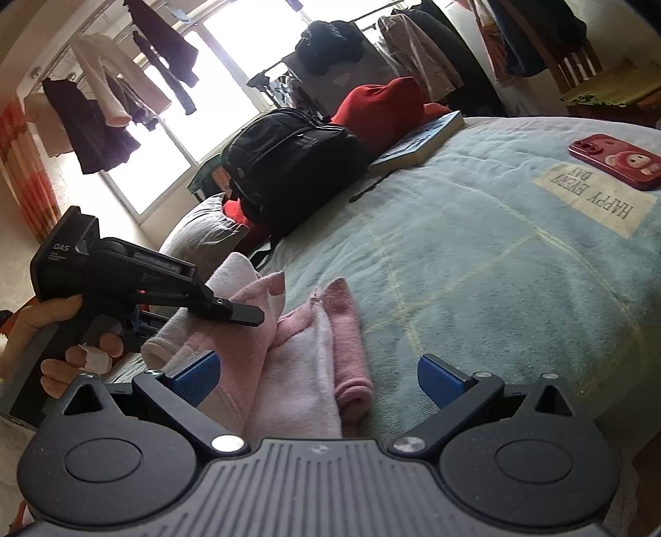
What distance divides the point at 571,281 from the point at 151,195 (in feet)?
10.147

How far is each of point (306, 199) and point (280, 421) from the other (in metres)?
0.608

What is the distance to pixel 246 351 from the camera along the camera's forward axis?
245 millimetres

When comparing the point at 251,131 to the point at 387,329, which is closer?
the point at 387,329

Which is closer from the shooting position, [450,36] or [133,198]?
[450,36]

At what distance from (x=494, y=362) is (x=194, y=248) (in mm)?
849

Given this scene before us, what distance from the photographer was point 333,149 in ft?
2.237

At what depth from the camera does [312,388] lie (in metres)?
0.230

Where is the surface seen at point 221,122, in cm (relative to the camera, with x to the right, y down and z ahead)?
(-86.6, -141.8, 233.9)

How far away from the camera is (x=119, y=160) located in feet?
6.037

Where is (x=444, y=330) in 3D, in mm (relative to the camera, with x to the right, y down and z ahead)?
(96, 36, 222)

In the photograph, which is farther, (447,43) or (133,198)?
(133,198)

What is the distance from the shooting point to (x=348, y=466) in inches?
1.92

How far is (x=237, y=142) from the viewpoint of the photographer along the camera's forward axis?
0.830 meters

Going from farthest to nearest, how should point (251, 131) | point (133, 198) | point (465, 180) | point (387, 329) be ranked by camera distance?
1. point (133, 198)
2. point (251, 131)
3. point (465, 180)
4. point (387, 329)

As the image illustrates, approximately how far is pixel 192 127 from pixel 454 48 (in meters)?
2.192

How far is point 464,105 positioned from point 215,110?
2022mm

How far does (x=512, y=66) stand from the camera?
757 mm

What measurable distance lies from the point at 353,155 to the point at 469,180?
392 millimetres

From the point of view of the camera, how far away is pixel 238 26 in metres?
1.950

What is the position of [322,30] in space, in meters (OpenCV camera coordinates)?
(0.016, -1.492, 1.362)

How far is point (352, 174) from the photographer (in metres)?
0.762

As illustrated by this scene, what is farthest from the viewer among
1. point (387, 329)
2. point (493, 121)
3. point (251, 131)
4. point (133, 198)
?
point (133, 198)
